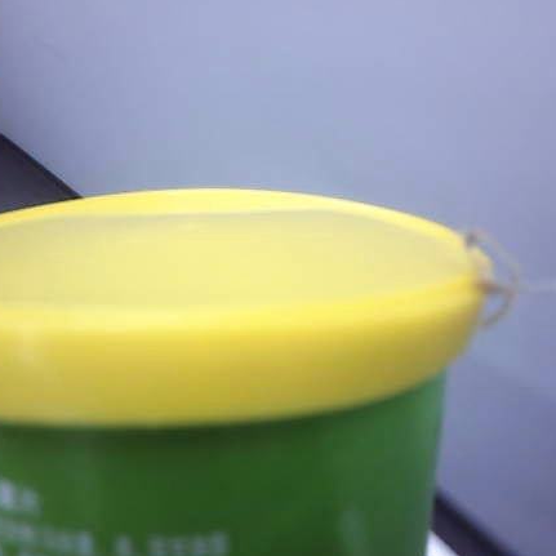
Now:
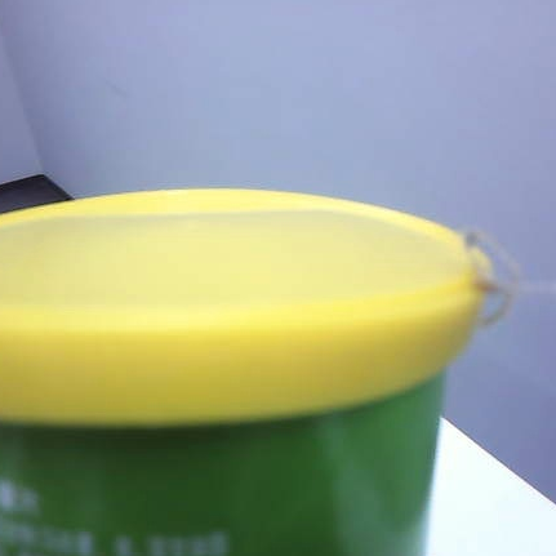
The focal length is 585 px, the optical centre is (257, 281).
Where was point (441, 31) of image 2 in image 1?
[313, 23]
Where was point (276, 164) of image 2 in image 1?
[192, 137]
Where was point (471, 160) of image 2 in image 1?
[352, 140]
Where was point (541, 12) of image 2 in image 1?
[390, 11]
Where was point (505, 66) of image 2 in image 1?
[368, 58]
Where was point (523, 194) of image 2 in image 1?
[396, 171]
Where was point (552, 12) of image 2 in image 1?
[399, 12]
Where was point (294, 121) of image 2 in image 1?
[201, 98]
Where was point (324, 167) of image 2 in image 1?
[233, 141]
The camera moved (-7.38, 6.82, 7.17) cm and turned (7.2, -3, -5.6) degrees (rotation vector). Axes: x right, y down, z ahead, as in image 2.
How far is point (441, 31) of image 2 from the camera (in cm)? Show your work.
Match in image 1: (313, 23)
Lens distortion: small
Without the rotation = (313, 23) rotated by (-7.2, 3, 5.6) degrees = (361, 113)
Shift in y = 113 - 31 = 82 px
Pixels from centre = 113 - 281 = -168 px
Depth = (focal length * move down - pixels from centre * move ahead) / shift = (585 * 6.82 - (-168) * 7.17) / 82 = (3989.7 - (-1204.56)) / 82 = 5194.26 / 82 = 63.3 cm
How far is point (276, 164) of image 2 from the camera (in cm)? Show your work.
Match in image 1: (192, 137)
Lens distortion: small
Without the rotation = (192, 137) rotated by (-7.2, 3, 5.6) degrees = (234, 209)
Shift in y = 209 - 164 = 45 px
Pixels from centre = 209 - 281 = -72 px
Depth = (focal length * move down - pixels from centre * move ahead) / shift = (585 * 6.82 - (-72) * 7.17) / 45 = (3989.7 - (-516.24)) / 45 = 4505.94 / 45 = 100.1 cm
